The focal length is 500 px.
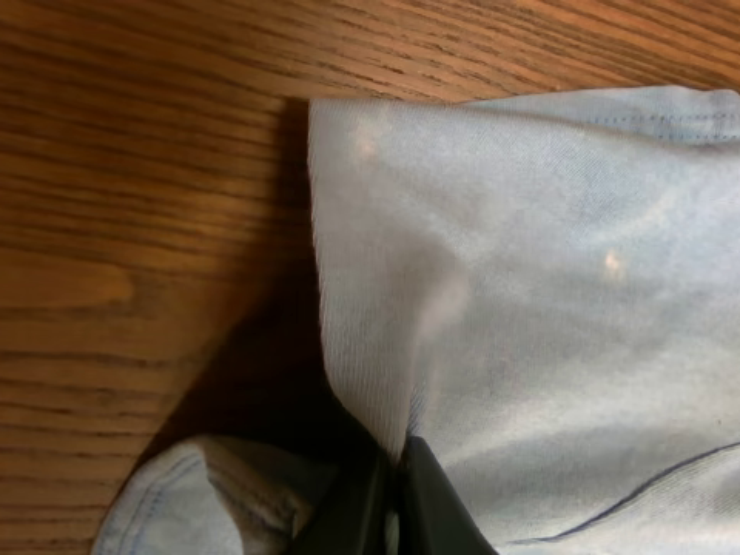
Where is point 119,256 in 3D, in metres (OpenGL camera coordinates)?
(-0.064, 0.005, -0.130)

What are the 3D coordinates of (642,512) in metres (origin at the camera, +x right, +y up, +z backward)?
(0.101, -0.087, -0.178)

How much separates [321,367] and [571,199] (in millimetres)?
87

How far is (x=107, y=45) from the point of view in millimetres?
118

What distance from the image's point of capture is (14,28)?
0.375 feet

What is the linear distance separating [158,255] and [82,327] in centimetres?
2.7

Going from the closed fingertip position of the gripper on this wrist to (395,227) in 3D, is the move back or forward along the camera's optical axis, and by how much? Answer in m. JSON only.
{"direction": "forward", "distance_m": 0.040}

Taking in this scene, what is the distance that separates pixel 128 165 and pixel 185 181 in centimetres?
1.3

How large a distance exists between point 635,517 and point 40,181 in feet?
0.710

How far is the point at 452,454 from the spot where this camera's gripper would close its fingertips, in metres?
0.069

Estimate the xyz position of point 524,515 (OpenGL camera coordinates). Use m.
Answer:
(0.053, -0.082, -0.168)

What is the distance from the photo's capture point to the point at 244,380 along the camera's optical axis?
14.5cm

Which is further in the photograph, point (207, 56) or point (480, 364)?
point (480, 364)

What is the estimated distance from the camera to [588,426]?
16.5 cm

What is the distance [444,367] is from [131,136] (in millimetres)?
103

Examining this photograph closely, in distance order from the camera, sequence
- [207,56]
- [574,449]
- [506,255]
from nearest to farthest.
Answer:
[207,56]
[506,255]
[574,449]

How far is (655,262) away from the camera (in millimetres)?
154

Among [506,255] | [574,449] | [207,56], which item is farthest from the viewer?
[574,449]

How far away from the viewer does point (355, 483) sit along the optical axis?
0.232 feet

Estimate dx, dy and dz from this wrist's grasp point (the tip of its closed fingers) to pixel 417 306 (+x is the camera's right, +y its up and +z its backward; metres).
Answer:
(0.009, 0.026, -0.045)

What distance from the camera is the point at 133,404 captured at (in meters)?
0.141

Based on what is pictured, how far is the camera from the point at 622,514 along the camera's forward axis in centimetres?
17.7

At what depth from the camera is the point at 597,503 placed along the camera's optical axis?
0.568 feet

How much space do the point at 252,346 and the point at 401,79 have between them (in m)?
0.083

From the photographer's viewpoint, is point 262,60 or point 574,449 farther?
point 574,449

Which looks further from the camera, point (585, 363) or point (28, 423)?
point (585, 363)

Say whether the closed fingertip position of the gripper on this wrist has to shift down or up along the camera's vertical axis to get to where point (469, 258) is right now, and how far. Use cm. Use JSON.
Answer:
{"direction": "up", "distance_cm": 3.9}
